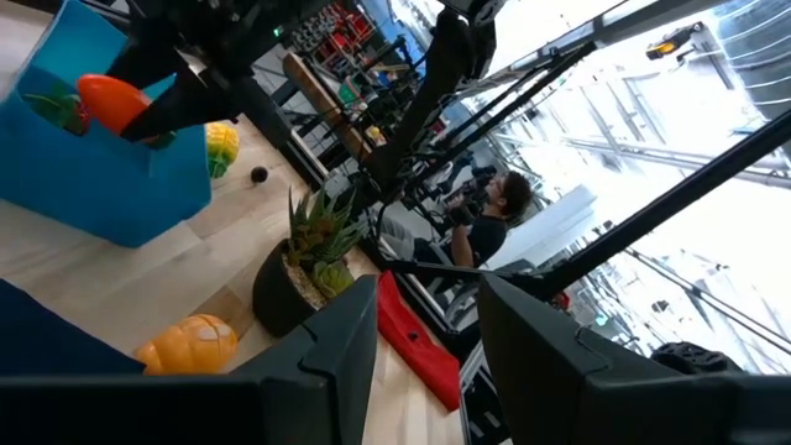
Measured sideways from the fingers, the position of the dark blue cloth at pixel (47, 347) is 19.2 cm left.
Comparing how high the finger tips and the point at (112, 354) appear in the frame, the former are higher.
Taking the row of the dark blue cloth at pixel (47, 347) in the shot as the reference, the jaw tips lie above it.
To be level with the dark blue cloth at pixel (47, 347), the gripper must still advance 7.4 cm.
